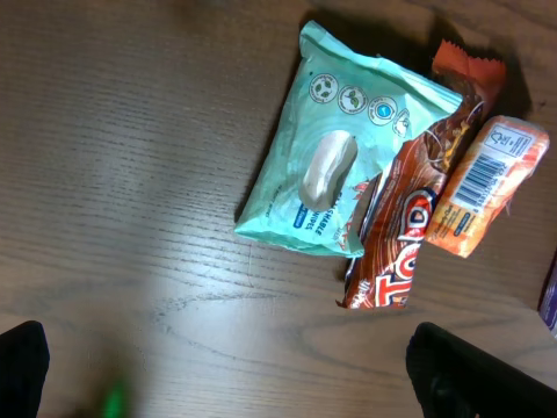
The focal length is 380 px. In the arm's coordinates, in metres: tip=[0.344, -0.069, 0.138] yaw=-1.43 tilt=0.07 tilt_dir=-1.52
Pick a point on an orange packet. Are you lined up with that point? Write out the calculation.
Orange packet: at (508, 146)
Spot straight below the gripper: (209, 156)
Error right in the image: about 0.158 m
Error up in the image: about 0.016 m
Image right, in the arm's axes = (cos(yaw), sin(yaw)) = (cos(-1.43), sin(-1.43)) = (0.140, -0.990)
Image up, in the arm's axes = (-sin(yaw), cos(yaw)) = (0.990, 0.140)
Move = error right * image right + error up * image up = 0.158 * (0.140, -0.990) + 0.016 * (0.990, 0.140) = (0.038, -0.154) m
Target = tip + move = (0.344, -0.069) + (0.038, -0.154) = (0.382, -0.223) m
Distance to move = sqrt(0.038^2 + (-0.154)^2) = 0.159 m
Lined up (within 0.02 m)? 0.159 >= 0.02, so no
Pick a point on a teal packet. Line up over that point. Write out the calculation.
Teal packet: at (361, 105)
Spot straight below the gripper: (209, 156)
Error right in the image: about 0.071 m
Error up in the image: about 0.038 m
Image right, in the arm's axes = (cos(yaw), sin(yaw)) = (cos(-1.43), sin(-1.43)) = (0.140, -0.990)
Image up, in the arm's axes = (-sin(yaw), cos(yaw)) = (0.990, 0.140)
Move = error right * image right + error up * image up = 0.071 * (0.140, -0.990) + 0.038 * (0.990, 0.140) = (0.048, -0.065) m
Target = tip + move = (0.344, -0.069) + (0.048, -0.065) = (0.392, -0.134) m
Distance to move = sqrt(0.048^2 + (-0.065)^2) = 0.081 m
Lined up before moving (within 0.02 m)? 0.081 >= 0.02, so no
